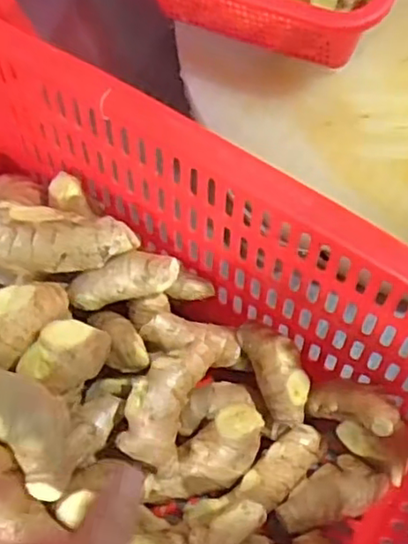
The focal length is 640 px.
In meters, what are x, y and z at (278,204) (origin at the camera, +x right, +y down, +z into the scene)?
(0.037, -0.033, 0.318)

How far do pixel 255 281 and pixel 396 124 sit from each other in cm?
15.5

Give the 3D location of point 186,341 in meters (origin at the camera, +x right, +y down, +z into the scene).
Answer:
(-0.010, 0.041, 0.375)

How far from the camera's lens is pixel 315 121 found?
43.3 centimetres

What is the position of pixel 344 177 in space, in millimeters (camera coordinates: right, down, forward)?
(91, -61, 416)

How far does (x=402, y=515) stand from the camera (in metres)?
0.345

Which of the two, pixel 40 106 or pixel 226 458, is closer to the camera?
pixel 226 458

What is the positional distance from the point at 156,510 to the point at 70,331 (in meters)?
0.125

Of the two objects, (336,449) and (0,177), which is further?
(0,177)

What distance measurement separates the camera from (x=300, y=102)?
1.444 ft

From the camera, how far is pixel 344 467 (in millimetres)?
366

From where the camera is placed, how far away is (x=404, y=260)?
0.293 meters

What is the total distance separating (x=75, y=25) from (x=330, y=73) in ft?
1.210

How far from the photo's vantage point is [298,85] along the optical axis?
44.8 cm

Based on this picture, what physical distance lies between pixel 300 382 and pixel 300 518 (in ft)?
0.254

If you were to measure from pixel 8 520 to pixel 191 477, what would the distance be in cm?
10.0

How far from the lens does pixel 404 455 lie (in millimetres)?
368

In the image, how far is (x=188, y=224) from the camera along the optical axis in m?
0.379

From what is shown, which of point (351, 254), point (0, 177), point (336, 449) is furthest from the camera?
point (0, 177)

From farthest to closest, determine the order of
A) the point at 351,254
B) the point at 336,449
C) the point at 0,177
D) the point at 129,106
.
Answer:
1. the point at 0,177
2. the point at 336,449
3. the point at 129,106
4. the point at 351,254

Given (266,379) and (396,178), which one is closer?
(266,379)

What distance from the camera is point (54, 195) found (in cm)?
41.0

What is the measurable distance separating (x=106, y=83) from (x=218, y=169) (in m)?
0.079
